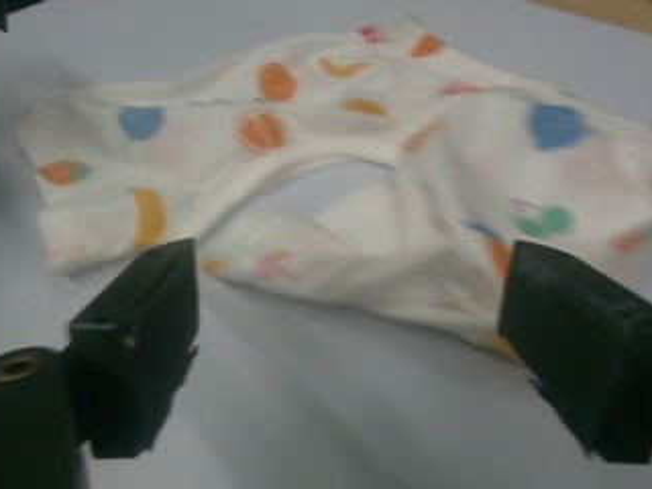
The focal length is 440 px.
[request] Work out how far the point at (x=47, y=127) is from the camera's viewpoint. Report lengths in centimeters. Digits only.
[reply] 26
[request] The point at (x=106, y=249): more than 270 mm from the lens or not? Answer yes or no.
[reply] no
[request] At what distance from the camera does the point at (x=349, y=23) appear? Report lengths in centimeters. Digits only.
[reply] 33
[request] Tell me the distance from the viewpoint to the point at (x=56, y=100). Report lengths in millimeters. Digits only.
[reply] 261
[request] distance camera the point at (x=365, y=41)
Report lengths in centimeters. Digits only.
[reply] 30
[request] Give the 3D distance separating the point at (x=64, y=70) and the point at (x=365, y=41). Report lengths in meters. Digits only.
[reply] 0.22
